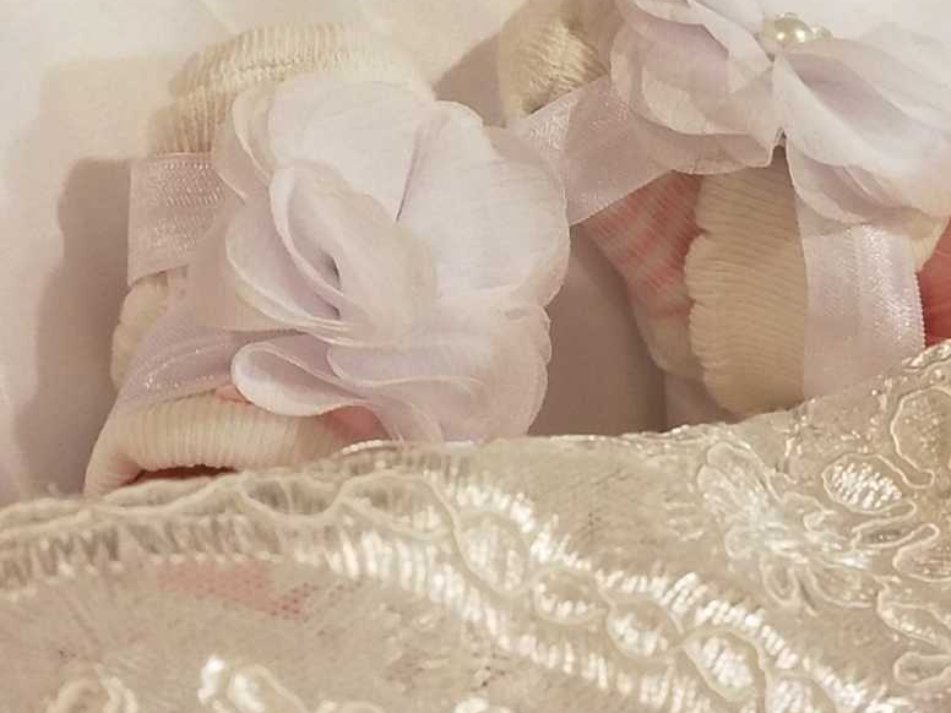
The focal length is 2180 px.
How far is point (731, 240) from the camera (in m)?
0.267
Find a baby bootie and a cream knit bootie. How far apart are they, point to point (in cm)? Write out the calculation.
Baby bootie: at (734, 105), depth ≈ 25.9 cm
Cream knit bootie: at (152, 295), depth ≈ 25.0 cm
Offset across the image ≈ 7.1 cm
Depth offset = 25.9 - 25.0 = 0.9 cm
Straight-line distance = sqrt(offset across the image^2 + depth offset^2) = sqrt(7.1^2 + 0.9^2) = 7.2 cm
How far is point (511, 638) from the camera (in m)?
0.206
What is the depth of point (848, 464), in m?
0.227
